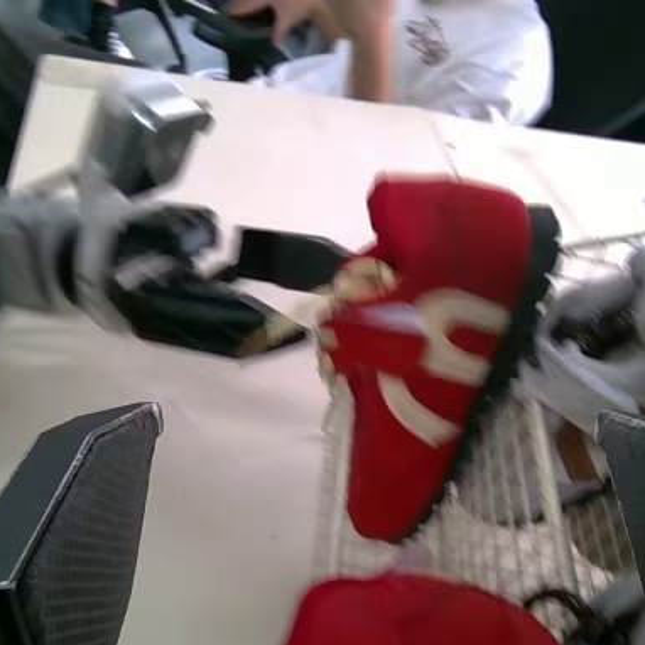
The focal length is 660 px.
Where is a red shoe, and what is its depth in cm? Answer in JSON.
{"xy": [422, 350], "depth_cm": 22.8}
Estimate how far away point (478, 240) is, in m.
0.22
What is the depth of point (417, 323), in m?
0.23
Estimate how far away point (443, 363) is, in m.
0.23
